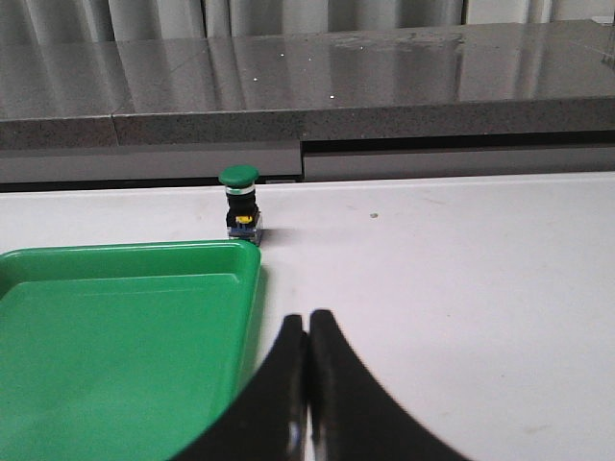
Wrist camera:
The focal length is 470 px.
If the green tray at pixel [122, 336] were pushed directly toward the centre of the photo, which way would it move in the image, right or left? Right.
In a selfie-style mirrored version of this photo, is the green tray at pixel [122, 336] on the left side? No.
